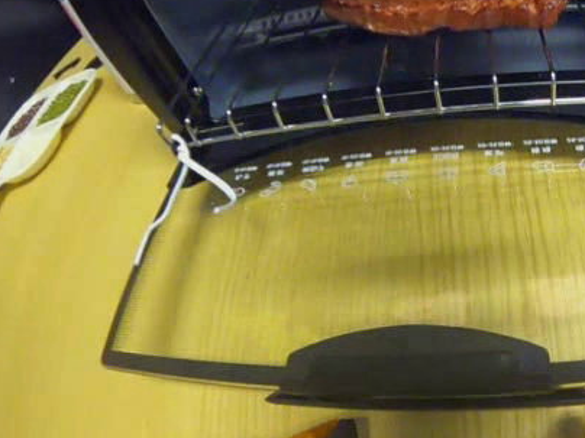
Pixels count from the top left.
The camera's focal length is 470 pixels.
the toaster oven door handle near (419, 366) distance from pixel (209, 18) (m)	0.238
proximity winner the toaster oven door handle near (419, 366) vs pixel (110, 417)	toaster oven door handle near (419, 366)
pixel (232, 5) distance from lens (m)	0.279
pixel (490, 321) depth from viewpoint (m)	0.168
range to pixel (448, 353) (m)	0.163
